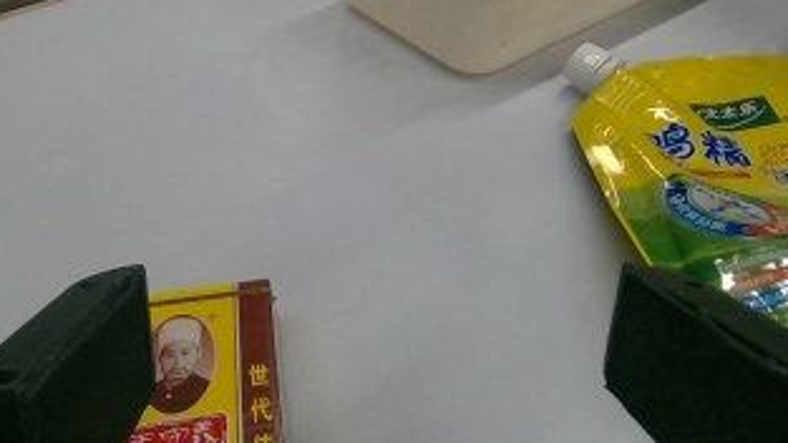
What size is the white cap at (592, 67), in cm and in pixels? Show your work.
Physical size ≈ 2.0 cm
Endpoints: (575, 50), (604, 79)
Size in the image = sqrt((604 - 575)^2 + (79 - 50)^2) = 41 px
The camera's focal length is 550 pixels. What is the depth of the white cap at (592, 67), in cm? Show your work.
Distance from the camera = focal length * physical size / size in the image = 550 * 2.0 / 41 = 26.8 cm
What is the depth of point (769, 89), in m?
0.249
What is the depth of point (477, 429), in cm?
16.7
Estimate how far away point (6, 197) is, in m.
0.247
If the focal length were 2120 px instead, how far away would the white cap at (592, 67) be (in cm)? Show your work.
Distance from the camera = focal length * physical size / size in the image = 2120 * 2.0 / 41 = 103.4 cm
